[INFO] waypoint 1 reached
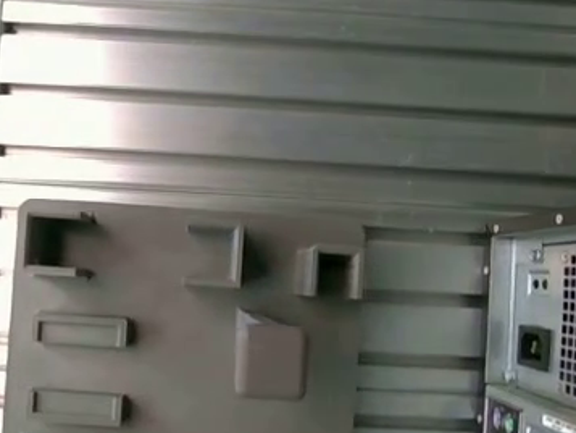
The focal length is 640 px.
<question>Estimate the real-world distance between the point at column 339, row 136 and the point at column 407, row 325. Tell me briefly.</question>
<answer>Estimated: 12.9 cm.</answer>
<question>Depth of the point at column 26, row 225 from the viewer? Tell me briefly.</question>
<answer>The depth is 34.8 cm.</answer>
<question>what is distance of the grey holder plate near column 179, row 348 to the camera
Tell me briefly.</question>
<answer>39.0 cm or so.</answer>
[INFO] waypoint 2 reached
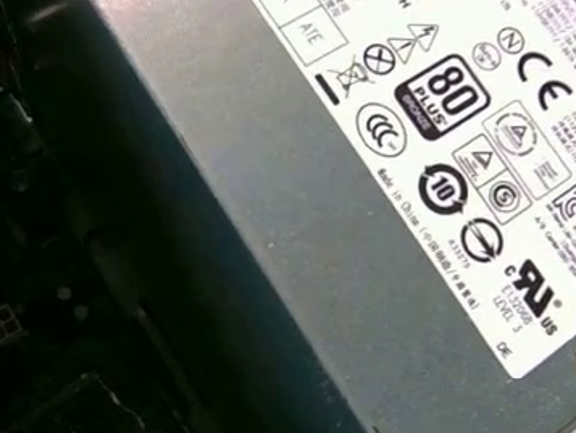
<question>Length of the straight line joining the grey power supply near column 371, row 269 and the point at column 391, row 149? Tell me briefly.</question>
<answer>roughly 1.6 cm</answer>
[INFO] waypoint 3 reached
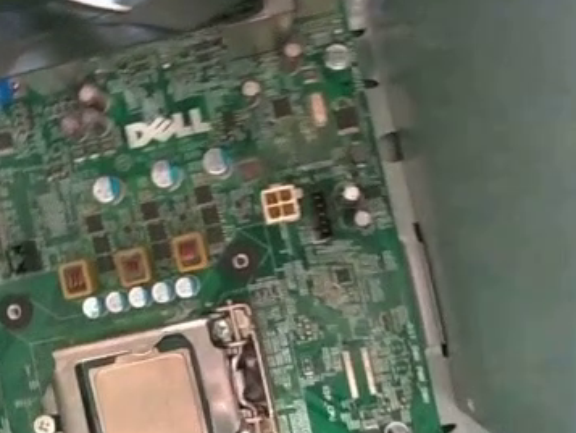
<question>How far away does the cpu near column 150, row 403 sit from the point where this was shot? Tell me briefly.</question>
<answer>Around 19.1 cm.</answer>
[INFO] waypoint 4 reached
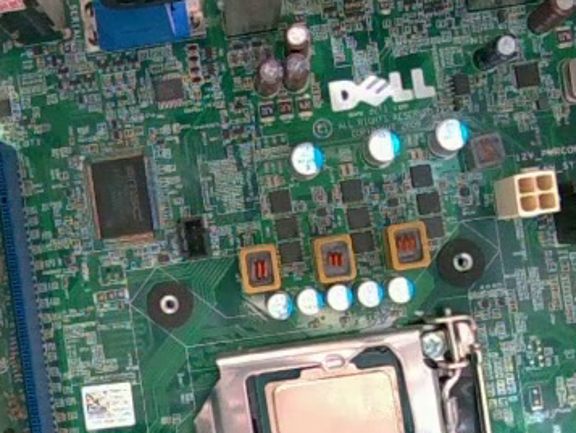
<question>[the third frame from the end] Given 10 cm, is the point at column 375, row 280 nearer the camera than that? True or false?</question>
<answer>True.</answer>
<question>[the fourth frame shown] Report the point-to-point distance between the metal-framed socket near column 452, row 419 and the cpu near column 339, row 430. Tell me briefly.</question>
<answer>Just about 2.9 cm.</answer>
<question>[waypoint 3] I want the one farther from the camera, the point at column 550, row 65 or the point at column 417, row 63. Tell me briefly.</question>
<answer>Looks like the point at column 417, row 63.</answer>
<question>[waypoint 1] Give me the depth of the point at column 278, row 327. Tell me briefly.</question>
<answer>Looks like 26.2 cm.</answer>
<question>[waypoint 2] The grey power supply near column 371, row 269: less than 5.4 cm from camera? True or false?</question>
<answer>False.</answer>
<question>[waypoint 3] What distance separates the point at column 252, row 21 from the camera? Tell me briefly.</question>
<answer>Roughly 19.6 cm.</answer>
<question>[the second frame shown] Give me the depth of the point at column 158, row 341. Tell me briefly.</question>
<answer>Maybe 21.1 cm.</answer>
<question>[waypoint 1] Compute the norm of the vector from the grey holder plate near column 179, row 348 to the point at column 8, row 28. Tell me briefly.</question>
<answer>Straight line: 23.6 cm.</answer>
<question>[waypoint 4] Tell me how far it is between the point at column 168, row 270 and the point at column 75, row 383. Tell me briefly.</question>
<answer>3.8 cm or so.</answer>
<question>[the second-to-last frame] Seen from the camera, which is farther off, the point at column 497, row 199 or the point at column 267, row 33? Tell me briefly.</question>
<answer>the point at column 267, row 33</answer>
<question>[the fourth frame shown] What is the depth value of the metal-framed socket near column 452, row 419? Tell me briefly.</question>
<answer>It's roughly 16.1 cm from the lens.</answer>
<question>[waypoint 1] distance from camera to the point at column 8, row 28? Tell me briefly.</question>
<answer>I'd say 40.7 cm.</answer>
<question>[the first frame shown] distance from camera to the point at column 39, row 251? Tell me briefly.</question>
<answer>It's 36.6 cm away.</answer>
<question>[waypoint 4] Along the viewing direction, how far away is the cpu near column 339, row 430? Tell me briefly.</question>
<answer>Close to 15.6 cm.</answer>
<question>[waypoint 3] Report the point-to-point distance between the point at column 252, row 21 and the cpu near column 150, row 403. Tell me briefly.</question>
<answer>About 12.0 cm apart.</answer>
